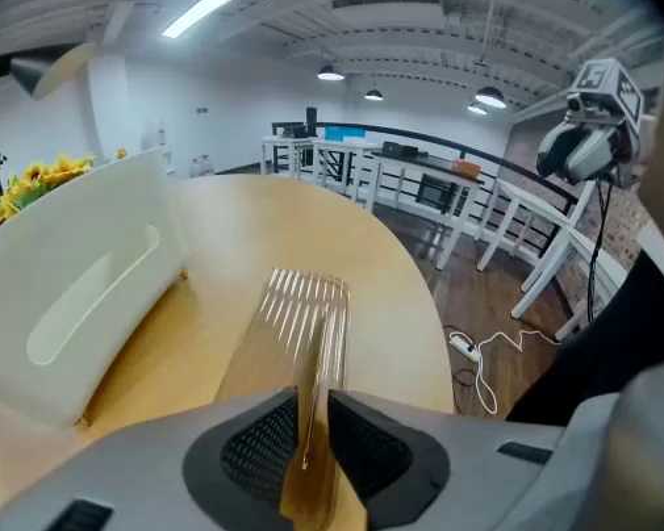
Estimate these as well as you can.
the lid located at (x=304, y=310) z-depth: 17.0 centimetres
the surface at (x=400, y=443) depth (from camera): 4.9 centimetres
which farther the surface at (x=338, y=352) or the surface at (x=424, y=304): The surface at (x=424, y=304)
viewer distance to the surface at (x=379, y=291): 20.9 centimetres
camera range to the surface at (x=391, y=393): 11.5 centimetres
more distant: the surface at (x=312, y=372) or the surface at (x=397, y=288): The surface at (x=397, y=288)
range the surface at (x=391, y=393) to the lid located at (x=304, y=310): 9.7 centimetres
